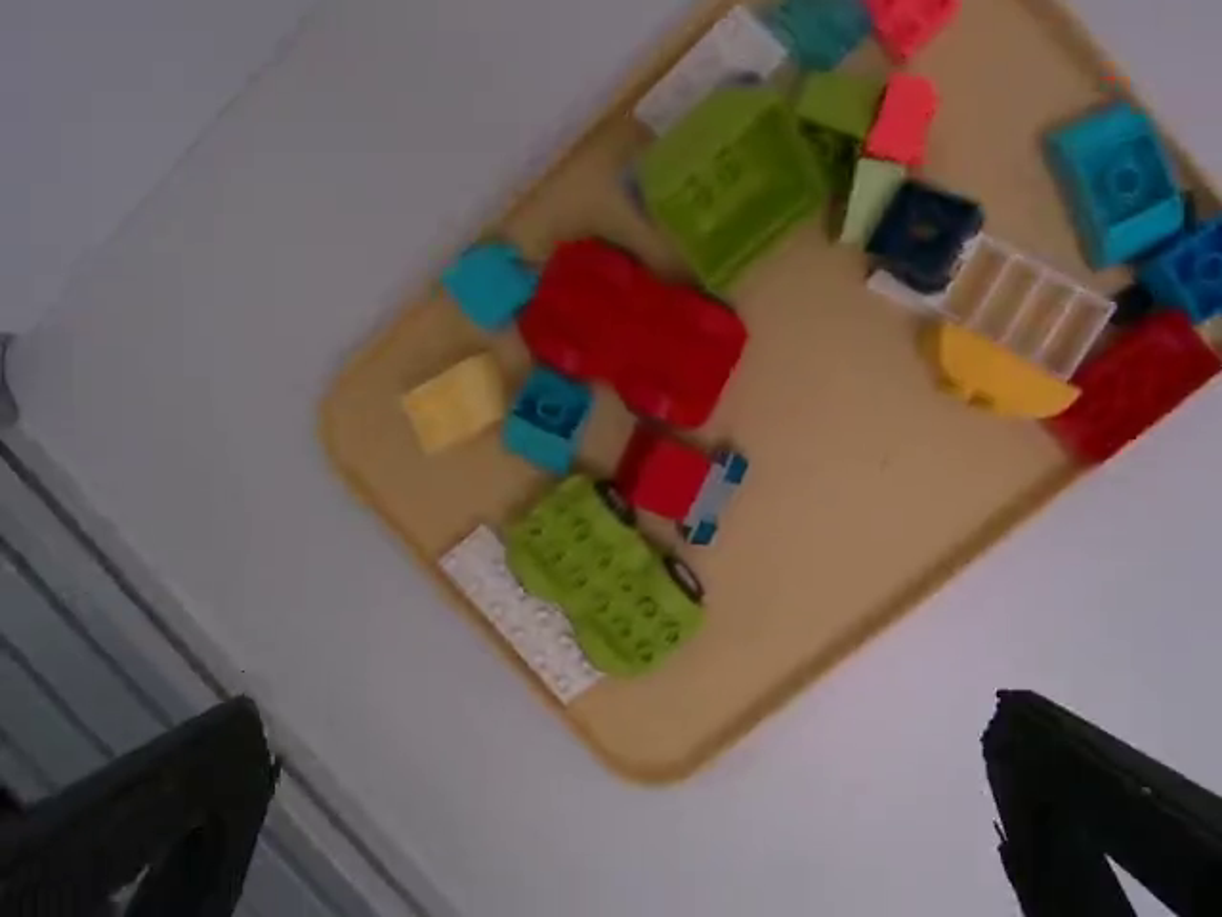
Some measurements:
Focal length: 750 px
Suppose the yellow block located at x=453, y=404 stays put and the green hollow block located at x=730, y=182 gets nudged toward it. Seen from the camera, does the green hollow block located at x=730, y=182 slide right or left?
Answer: Left.
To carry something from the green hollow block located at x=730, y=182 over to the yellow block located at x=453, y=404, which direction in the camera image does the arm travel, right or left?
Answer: Left.
